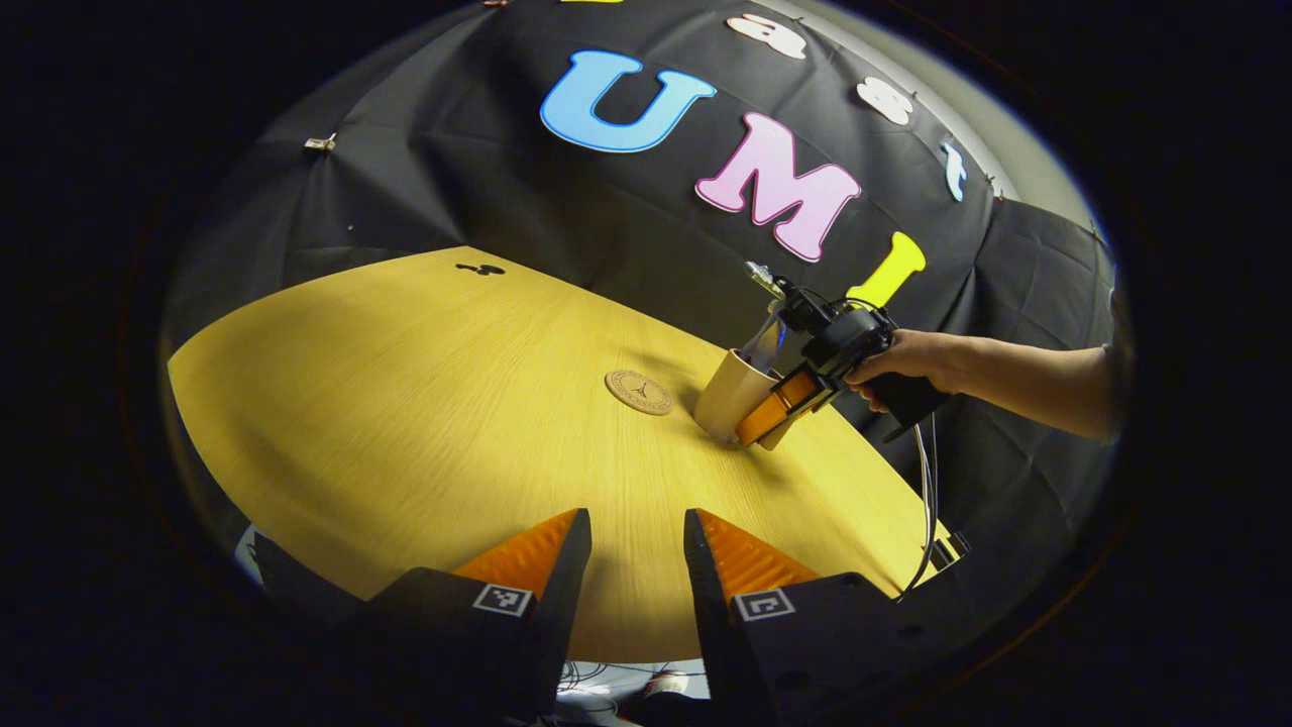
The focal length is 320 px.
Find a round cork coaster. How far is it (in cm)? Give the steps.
Position in the image: (639, 391)
Opposite edges: (606, 374), (671, 410)
Apparent size = sqrt((671 - 606)^2 + (410 - 374)^2) = 74 px
Actual size ≈ 9.2 cm
Depth = focal length * actual size / apparent size = 320 * 9.2 / 74 = 39.8 cm
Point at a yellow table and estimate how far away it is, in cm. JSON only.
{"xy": [405, 424], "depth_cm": 17.5}
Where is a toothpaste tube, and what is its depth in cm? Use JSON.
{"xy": [765, 343], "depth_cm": 38.3}
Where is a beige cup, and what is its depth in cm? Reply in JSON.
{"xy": [729, 396], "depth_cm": 36.7}
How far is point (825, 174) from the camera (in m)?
0.529
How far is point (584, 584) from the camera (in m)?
0.137
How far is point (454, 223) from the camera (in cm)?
57.8
